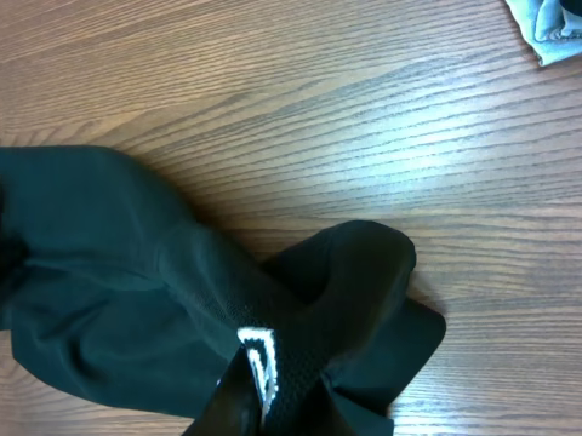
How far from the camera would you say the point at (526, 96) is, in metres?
0.302m
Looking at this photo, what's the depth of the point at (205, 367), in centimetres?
37.7cm
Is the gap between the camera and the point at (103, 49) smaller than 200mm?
nope
